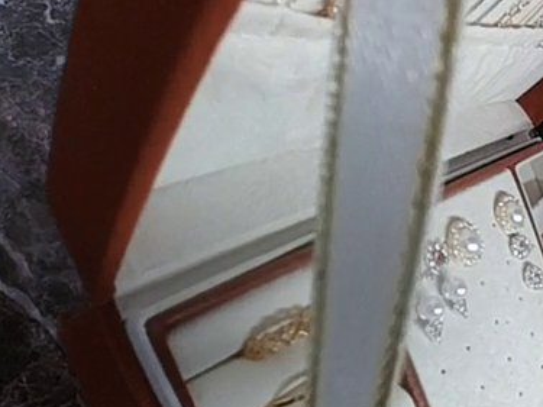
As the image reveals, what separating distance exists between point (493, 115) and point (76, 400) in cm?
19.9

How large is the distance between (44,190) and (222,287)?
0.079 m

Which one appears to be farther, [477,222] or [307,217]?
[477,222]

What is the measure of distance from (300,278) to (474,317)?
0.212 ft

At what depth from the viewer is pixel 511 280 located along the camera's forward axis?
16.0 centimetres

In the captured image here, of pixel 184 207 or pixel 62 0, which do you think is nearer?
pixel 184 207

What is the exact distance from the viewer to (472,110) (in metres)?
0.191

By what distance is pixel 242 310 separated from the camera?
108mm

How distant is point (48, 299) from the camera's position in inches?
5.55

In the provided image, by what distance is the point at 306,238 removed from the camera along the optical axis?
122 mm

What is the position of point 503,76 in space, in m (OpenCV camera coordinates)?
(0.090, -0.052, 0.178)

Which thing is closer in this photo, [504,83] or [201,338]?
[201,338]

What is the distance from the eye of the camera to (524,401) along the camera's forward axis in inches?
5.82

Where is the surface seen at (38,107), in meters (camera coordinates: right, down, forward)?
(-0.079, -0.033, 0.155)

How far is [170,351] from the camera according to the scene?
0.097 m

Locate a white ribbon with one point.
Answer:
[382, 196]

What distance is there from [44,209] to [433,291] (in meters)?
0.123

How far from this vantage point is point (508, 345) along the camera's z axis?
150 mm
